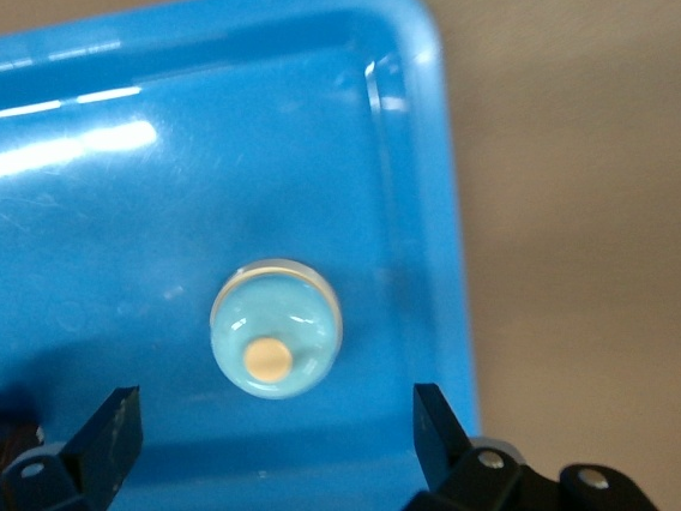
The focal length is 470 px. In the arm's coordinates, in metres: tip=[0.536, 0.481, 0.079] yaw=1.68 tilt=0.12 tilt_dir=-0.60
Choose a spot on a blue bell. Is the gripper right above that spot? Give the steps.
Blue bell: at (277, 344)
Going straight down, the gripper lands at: (290, 336)
Offset right in the image: about -0.005 m
Offset up in the image: about -0.002 m
Image right, in the arm's axes = (cos(yaw), sin(yaw)) = (cos(1.68), sin(1.68)) = (-0.109, 0.994)
Image up, in the arm's axes = (-sin(yaw), cos(yaw)) = (-0.994, -0.109)
Move = offset right * image right + offset up * image up = -0.005 * (-0.109, 0.994) + (-0.002) * (-0.994, -0.109) = (0.003, -0.005) m
Target = tip + move = (0.536, 0.481) + (0.003, -0.005) = (0.539, 0.476) m
Length of the move = sqrt(0.003^2 + (-0.005)^2) = 0.006 m
Lined up (within 0.02 m)? 0.006 < 0.02, so yes
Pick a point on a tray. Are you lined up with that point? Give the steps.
Tray: at (66, 224)
Going straight down, the gripper lands at: (290, 336)
Offset right in the image: about -0.118 m
Offset up in the image: about 0.045 m
Image right, in the arm's axes = (cos(yaw), sin(yaw)) = (cos(1.68), sin(1.68)) = (-0.109, 0.994)
Image up, in the arm's axes = (-sin(yaw), cos(yaw)) = (-0.994, -0.109)
Move = offset right * image right + offset up * image up = -0.118 * (-0.109, 0.994) + 0.045 * (-0.994, -0.109) = (-0.032, -0.122) m
Target = tip + move = (0.536, 0.481) + (-0.032, -0.122) = (0.504, 0.359) m
Length of the move = sqrt((-0.032)^2 + (-0.122)^2) = 0.126 m
Lined up (within 0.02 m)? 0.126 >= 0.02, so no
